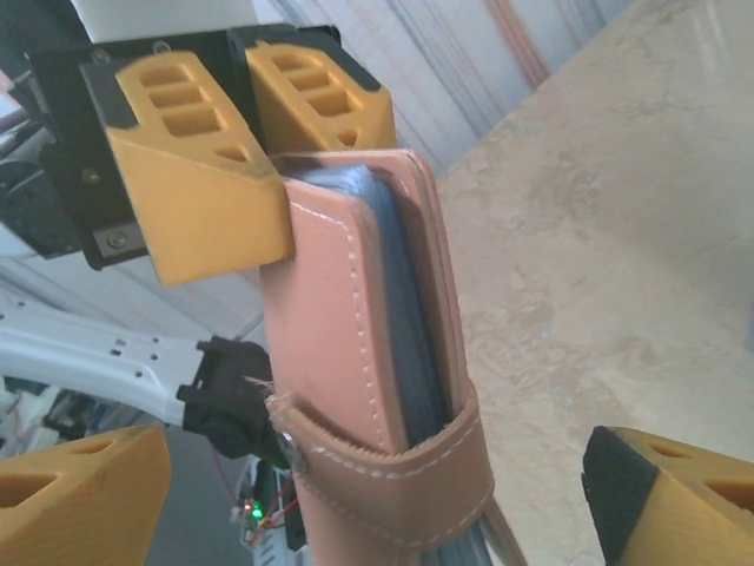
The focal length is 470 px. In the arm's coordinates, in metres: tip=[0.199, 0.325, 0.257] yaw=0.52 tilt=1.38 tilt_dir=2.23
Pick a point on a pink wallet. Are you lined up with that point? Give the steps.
Pink wallet: at (331, 297)
Going straight down, the gripper lands at: (377, 447)
Error right in the picture ≈ 0.015 m (measured in the arm's xy plane; from this camera angle, the point appears left of the landing spot)
Error up in the picture ≈ 0.006 m
Picture right, in the arm's axes = (cos(yaw), sin(yaw)) = (cos(0.52), sin(0.52)) = (0.868, 0.497)
Picture up, in the arm's axes = (-sin(yaw), cos(yaw)) = (-0.497, 0.868)
Move = error right * picture right + error up * picture up = 0.015 * (0.868, 0.497) + 0.006 * (-0.497, 0.868) = (0.010, 0.013) m
Goal = tip + move = (0.199, 0.325) + (0.010, 0.013) = (0.209, 0.338) m
Distance to move = sqrt(0.010^2 + 0.013^2) = 0.016 m
Lined up (within 0.02 m)? 0.016 < 0.02, so yes
